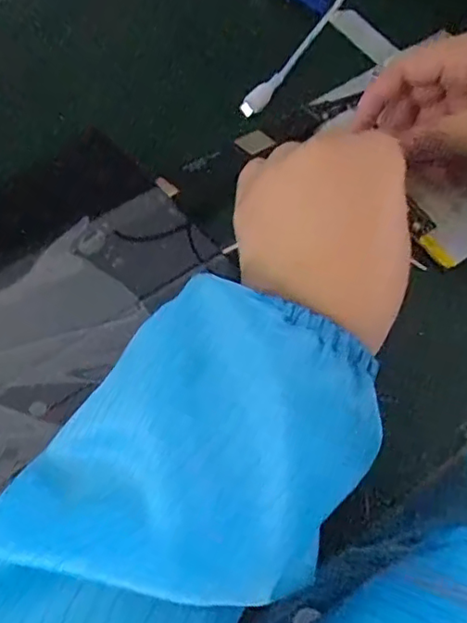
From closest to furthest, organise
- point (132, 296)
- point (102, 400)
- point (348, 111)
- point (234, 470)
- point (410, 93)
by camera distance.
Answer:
1. point (234, 470)
2. point (102, 400)
3. point (132, 296)
4. point (410, 93)
5. point (348, 111)

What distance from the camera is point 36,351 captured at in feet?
0.824

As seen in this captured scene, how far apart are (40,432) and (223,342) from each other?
0.317 feet

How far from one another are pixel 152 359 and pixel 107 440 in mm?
31

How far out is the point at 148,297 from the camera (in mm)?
259

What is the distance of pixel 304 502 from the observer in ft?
0.611

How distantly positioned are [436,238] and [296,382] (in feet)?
0.538

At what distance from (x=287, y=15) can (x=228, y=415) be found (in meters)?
0.327

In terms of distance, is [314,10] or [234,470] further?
[314,10]

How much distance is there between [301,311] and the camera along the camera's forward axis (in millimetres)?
204

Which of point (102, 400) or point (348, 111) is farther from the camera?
point (348, 111)

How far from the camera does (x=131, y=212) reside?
0.903ft

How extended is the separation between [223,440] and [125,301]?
0.329 ft

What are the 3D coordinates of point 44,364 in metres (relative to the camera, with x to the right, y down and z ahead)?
(-0.082, 0.023, 0.249)

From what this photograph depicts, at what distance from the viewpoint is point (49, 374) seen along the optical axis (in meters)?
0.247

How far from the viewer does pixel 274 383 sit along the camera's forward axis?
18.6 cm

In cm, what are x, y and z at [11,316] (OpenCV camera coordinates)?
(-10.1, 0.2, 25.8)

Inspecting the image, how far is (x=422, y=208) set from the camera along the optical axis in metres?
0.309

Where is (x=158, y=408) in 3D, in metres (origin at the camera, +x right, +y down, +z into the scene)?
(-0.025, 0.032, 0.190)

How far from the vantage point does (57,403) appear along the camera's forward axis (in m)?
0.242

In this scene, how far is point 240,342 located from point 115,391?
0.166 feet

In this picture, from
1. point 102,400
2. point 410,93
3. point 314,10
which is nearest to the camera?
point 102,400
